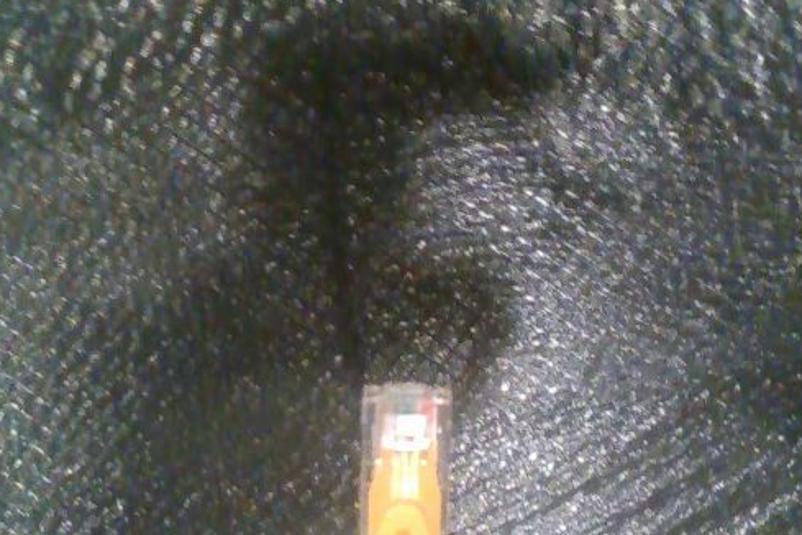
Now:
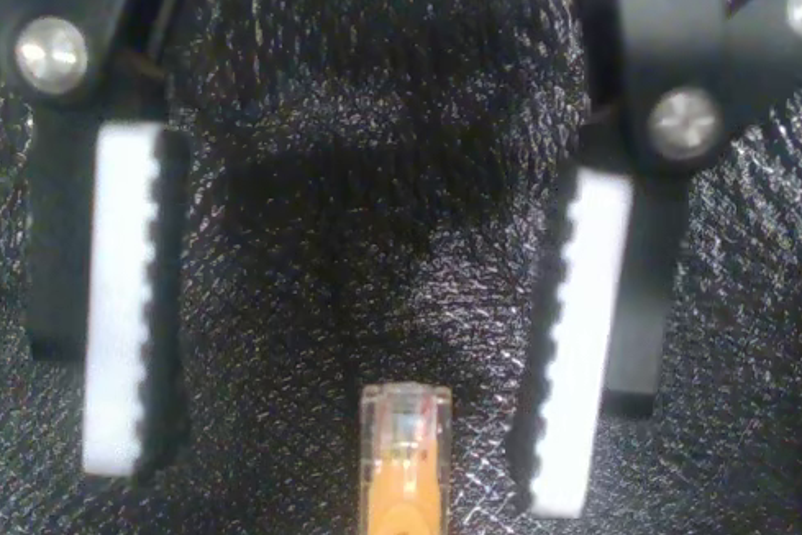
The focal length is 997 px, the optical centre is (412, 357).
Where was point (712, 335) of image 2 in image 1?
[753, 164]
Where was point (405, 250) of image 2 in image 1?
[417, 81]
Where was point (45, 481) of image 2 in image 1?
[48, 340]
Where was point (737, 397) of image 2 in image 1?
[780, 233]
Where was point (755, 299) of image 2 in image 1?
[801, 123]
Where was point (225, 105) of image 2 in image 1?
out of view
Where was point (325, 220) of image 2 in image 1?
[329, 50]
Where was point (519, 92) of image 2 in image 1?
out of view
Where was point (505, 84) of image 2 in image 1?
out of view
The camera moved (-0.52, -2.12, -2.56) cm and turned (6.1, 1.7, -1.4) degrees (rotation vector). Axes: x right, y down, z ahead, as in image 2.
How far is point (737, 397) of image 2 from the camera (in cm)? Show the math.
Same point in image 1: (780, 233)
Lens distortion: small
Corrected for the turn = (780, 233) rotated by (-6.1, -1.7, 1.4) degrees = (746, 349)
Parallax in y = 349 − 397 = -48 px
Pixels from centre = 349 − 357 = -8 px
Depth = (focal length × move down − pixels from centre × move ahead) ÷ parallax = (997 × (-2.12) − (-8) × (-2.56)) ÷ (-48) = (-2113.64 − 20.48) ÷ (-48) = -2134.12 ÷ (-48) = 44.5 cm
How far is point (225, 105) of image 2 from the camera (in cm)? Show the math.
Same point in image 1: out of view, so can't triangulate
Depth by eye ≈ 44.7 cm
